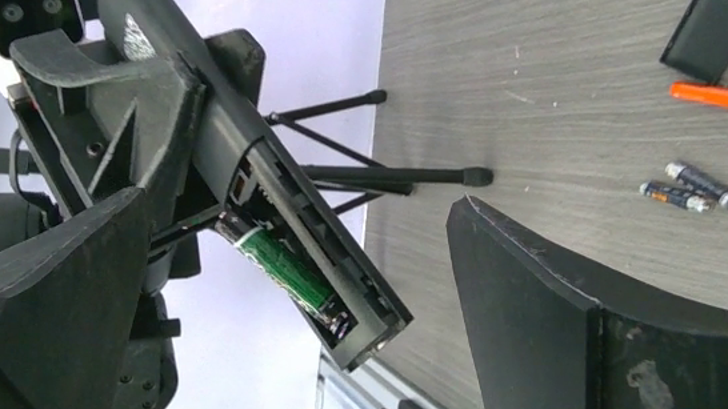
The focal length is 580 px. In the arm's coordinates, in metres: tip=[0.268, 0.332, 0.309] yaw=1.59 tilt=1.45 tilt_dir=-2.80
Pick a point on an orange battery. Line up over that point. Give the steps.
Orange battery: pixel (712, 95)
Spot straight below the gripper: (298, 208)
Error right in the picture ~ -0.059 m, ignoring height (the point only appears right of the landing spot because of the viewpoint)
Error up in the picture ~ 0.104 m
Picture right, in the arm's axes = (cos(yaw), sin(yaw)) = (cos(1.59), sin(1.59)) = (-0.019, 1.000)
Picture up, in the arm's axes = (-sin(yaw), cos(yaw)) = (-1.000, -0.019)
Move = error right * picture right + error up * picture up = -0.059 * (-0.019, 1.000) + 0.104 * (-1.000, -0.019) = (-0.103, -0.061) m
Target = tip + move = (0.268, 0.332) + (-0.103, -0.061) = (0.165, 0.271) m
Distance to move = sqrt((-0.103)**2 + (-0.061)**2) = 0.120 m
Already lined up (within 0.02 m)? 0.120 >= 0.02, so no
